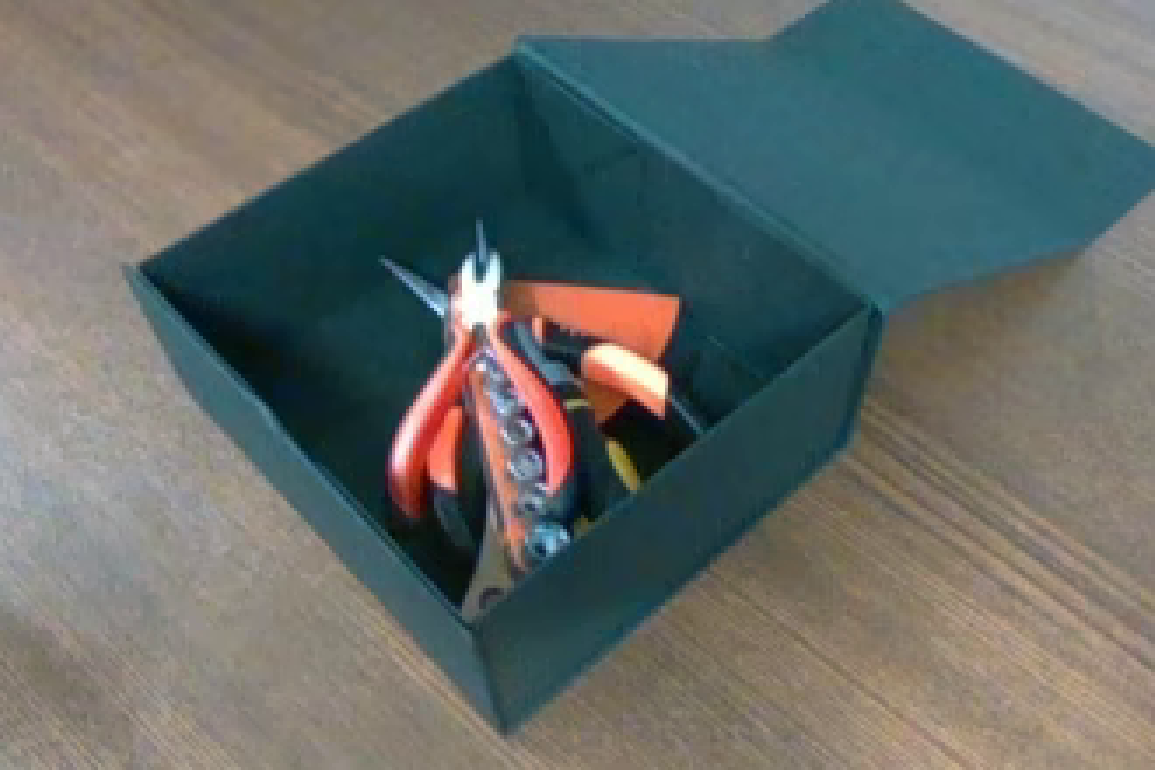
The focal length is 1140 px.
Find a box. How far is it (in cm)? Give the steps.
Position in the image: (820, 173)
Edge pixels: (501, 64), (832, 454)
Size in the image = √((832 - 501)² + (454 - 64)²) = 512 px
Physical size ≈ 21.3 cm
Distance = focal length · physical size / size in the image = 1140 · 21.3 / 512 = 47.4 cm
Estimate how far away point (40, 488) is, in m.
0.450
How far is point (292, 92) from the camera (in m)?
0.581
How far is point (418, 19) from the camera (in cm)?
61.4
